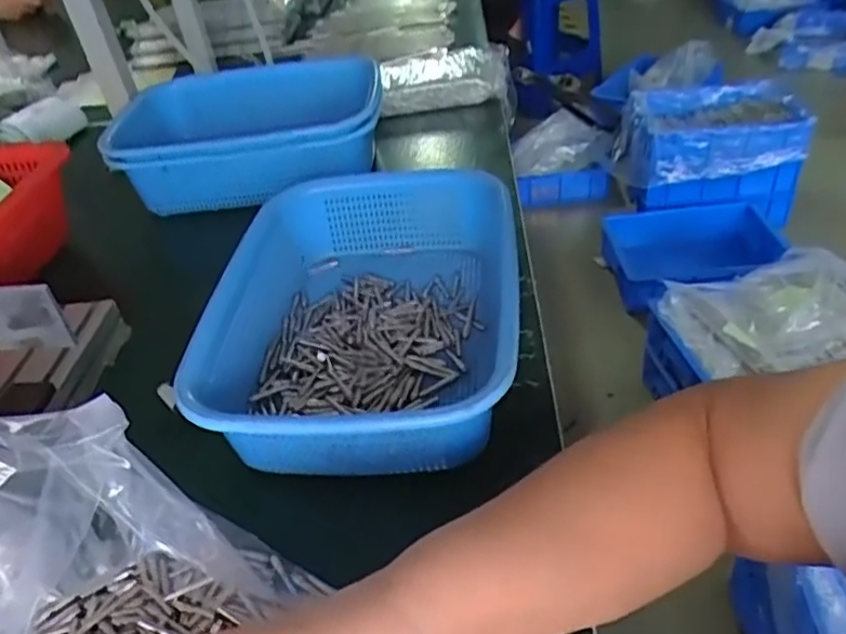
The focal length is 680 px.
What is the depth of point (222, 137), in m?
0.733
